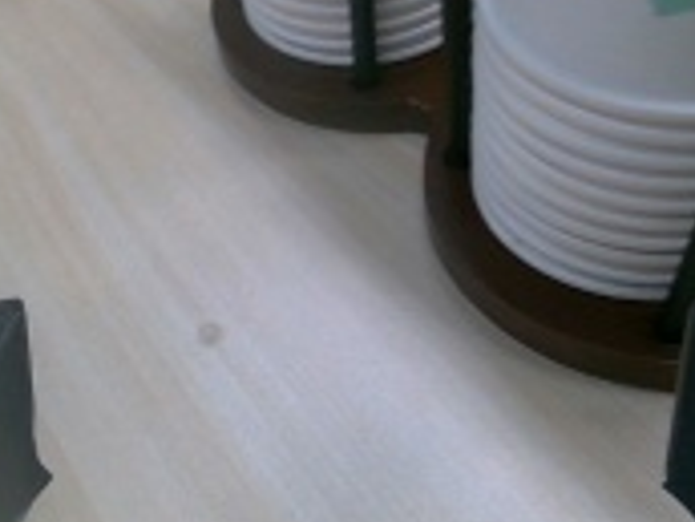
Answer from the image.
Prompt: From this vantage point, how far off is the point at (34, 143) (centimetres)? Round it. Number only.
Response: 25

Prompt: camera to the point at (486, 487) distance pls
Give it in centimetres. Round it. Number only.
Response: 17

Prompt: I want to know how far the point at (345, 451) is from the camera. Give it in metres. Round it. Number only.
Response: 0.18

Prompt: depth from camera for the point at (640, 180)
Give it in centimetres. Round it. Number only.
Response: 16

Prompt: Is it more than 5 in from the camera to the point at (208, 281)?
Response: Yes

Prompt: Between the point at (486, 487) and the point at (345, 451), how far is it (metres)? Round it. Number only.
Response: 0.03

